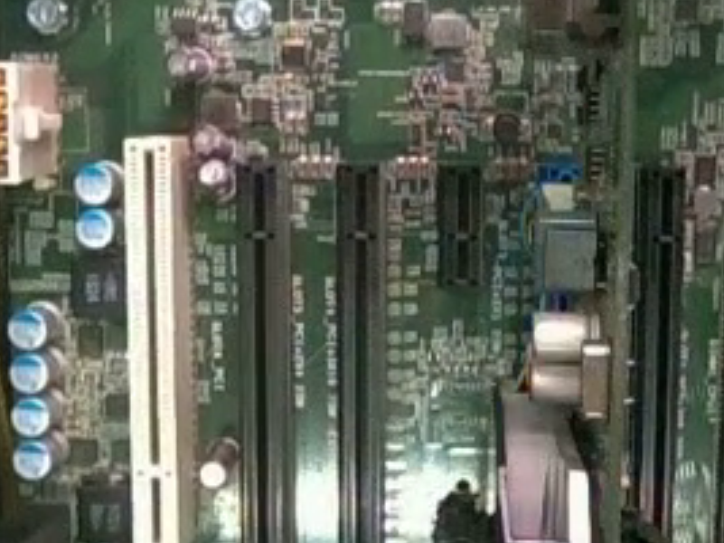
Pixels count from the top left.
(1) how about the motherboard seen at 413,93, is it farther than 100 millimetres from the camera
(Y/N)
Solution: Y
